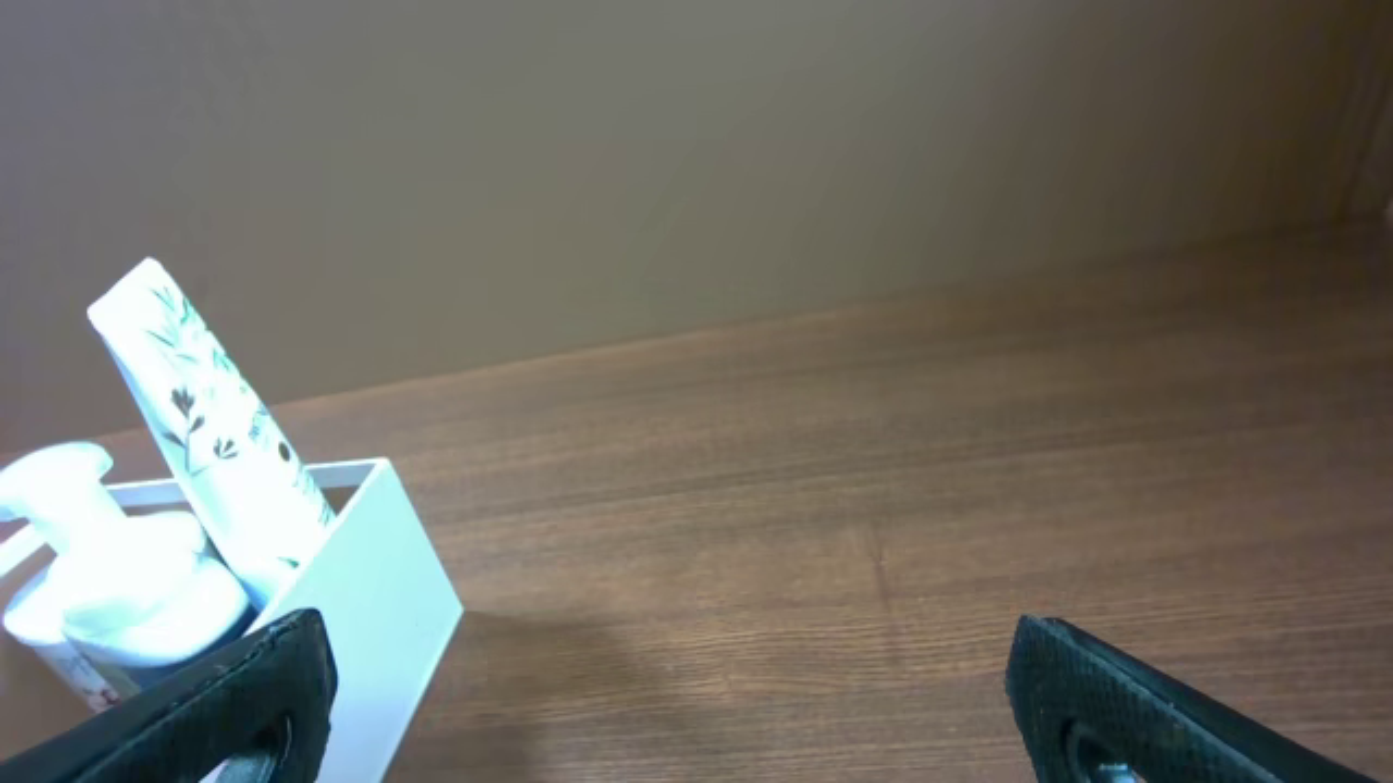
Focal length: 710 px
[request] I want to know how far the box seen at (375,583) is from the camera. [centimeters]
[reply] 31.1 centimeters
[request] what length is the white Pantene sachet seen at (244,479)
[centimeters]
[reply] 12.3 centimeters
[request] Guess how far the white Pantene sachet seen at (244,479) is from the lens. [centimeters]
[reply] 27.1 centimeters
